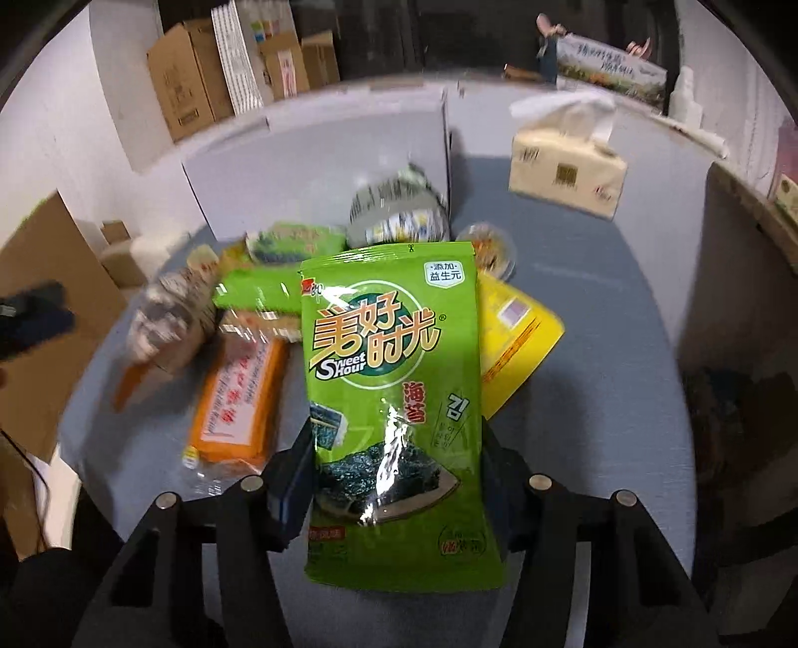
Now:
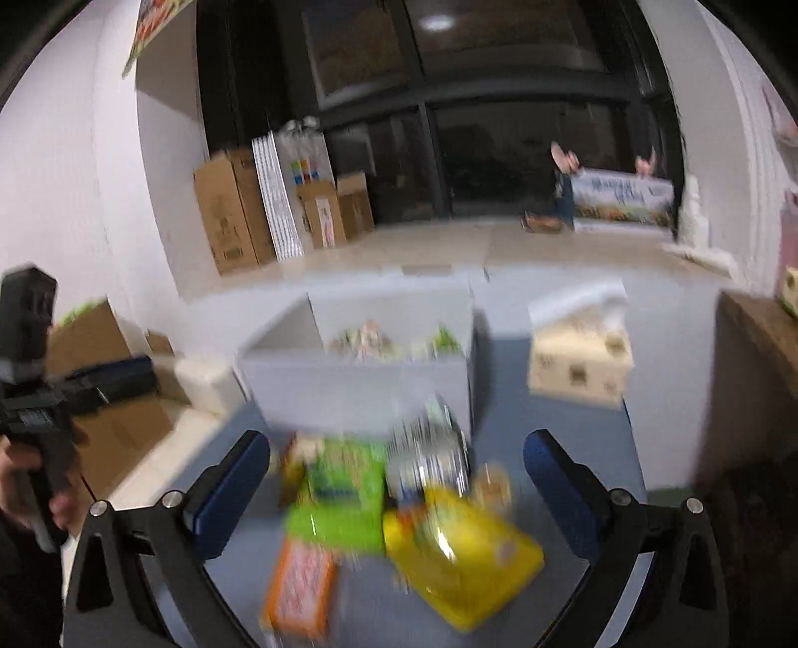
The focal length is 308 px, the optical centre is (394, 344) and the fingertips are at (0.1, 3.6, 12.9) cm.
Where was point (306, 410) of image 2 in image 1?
[258, 208]
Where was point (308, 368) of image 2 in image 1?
[258, 140]
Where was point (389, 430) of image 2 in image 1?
[353, 201]
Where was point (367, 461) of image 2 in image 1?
[324, 235]
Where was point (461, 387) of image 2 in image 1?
[437, 139]
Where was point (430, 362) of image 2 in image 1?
[401, 111]
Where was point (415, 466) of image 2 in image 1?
[384, 220]
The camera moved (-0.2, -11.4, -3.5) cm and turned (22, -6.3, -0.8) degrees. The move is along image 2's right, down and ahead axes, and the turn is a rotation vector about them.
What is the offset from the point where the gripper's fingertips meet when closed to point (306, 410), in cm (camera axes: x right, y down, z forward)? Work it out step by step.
In image 1: (258, 208)
Lens distortion: too large to triangulate
Estimated depth ≈ 36.3 cm
Right of the camera ≈ -10.8 cm
Down from the camera ≈ 8.3 cm
Offset = (right, down, depth) − fingertips = (-10.8, 8.3, 36.3) − (0.1, 3.6, 12.9) = (-10.9, 4.7, 23.4) cm
Between the fingers? no
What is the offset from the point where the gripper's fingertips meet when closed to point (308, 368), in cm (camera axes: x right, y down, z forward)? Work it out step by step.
In image 1: (258, 140)
Lens distortion: too large to triangulate
Estimated depth ≈ 32.2 cm
Right of the camera ≈ -9.3 cm
Down from the camera ≈ 2.6 cm
Offset = (right, down, depth) − fingertips = (-9.3, 2.6, 32.2) − (0.1, 3.6, 12.9) = (-9.4, -1.0, 19.3) cm
Between the fingers? no
